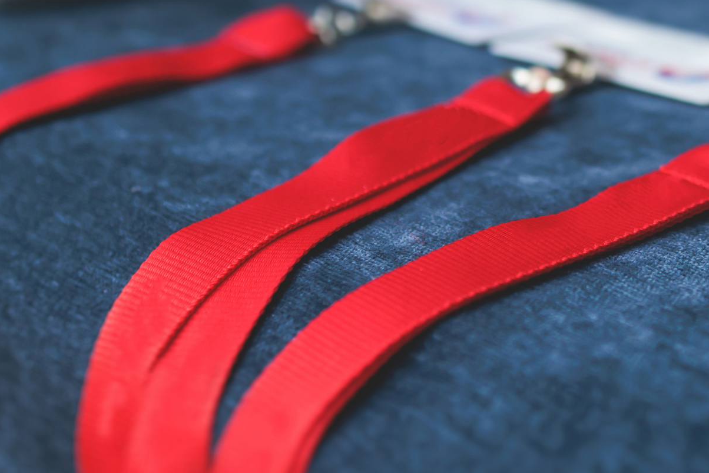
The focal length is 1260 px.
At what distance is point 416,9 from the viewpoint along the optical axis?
580 millimetres

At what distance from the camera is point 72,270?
0.38m

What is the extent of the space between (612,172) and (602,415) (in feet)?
0.46

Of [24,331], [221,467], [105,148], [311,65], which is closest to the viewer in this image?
[221,467]

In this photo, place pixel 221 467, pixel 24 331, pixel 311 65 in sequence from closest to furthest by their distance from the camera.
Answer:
pixel 221 467
pixel 24 331
pixel 311 65

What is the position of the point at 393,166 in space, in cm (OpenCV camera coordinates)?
(1, -2, 39)

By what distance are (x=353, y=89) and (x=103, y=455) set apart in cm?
21

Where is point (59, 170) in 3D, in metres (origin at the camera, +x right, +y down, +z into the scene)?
(-0.10, -0.02, 0.44)

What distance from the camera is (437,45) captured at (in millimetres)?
546

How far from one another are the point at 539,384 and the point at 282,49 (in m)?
0.27

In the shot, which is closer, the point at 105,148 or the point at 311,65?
the point at 105,148

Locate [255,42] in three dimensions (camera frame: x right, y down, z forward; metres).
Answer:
(-0.04, -0.08, 0.53)

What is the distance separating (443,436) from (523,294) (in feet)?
0.20

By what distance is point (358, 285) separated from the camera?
1.12 feet

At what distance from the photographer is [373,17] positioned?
1.88 feet

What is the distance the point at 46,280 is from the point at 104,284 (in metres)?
0.02

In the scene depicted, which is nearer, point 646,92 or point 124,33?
point 646,92

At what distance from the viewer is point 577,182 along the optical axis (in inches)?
15.7

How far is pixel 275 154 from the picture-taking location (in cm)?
43

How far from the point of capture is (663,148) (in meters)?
0.42

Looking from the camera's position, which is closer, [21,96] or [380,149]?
[380,149]

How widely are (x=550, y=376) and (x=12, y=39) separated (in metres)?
0.36

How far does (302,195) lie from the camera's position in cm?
38
